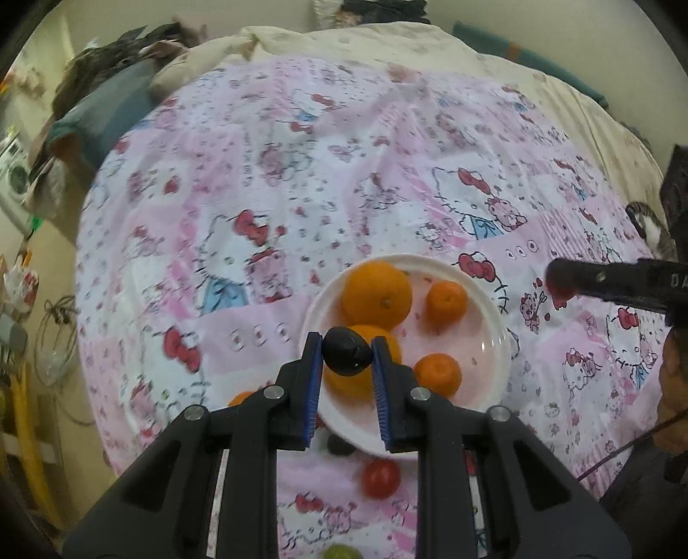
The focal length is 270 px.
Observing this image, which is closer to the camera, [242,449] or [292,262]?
[242,449]

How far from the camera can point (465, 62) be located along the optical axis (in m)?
0.688

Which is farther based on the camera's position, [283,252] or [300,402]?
[283,252]

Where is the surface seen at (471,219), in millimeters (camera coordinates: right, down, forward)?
(165, -75, 315)

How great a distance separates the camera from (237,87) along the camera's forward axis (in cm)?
44.0

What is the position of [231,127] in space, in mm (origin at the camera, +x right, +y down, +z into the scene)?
(-201, -261, 382)

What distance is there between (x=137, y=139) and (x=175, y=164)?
0.287ft

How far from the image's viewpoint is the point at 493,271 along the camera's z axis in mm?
272

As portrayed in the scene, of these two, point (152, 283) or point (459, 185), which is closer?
point (152, 283)

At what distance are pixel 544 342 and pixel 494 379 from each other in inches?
4.19

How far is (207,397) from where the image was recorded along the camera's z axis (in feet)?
0.649

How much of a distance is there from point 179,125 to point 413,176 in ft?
1.313

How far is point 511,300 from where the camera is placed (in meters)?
0.256

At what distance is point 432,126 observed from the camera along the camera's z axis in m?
0.396

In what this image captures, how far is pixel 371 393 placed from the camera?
19.3cm

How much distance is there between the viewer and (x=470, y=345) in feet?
0.795

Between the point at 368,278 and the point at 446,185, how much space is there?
221 millimetres
